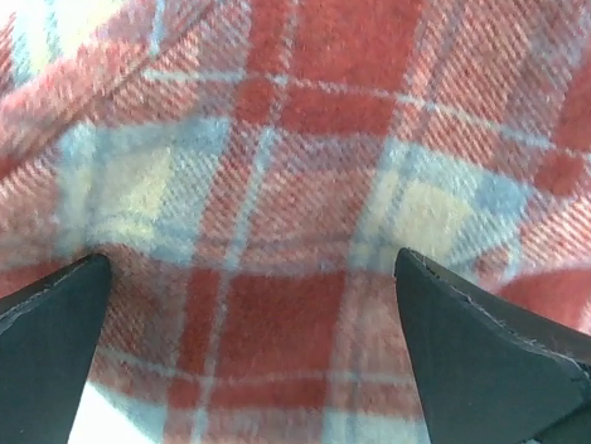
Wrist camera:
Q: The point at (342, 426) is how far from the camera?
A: 158 mm
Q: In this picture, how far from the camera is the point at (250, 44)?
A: 115 mm
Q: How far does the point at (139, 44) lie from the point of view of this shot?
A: 108 mm
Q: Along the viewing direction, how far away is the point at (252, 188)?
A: 126 mm
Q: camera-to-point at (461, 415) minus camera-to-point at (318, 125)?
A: -21 mm
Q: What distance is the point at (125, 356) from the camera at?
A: 141 mm
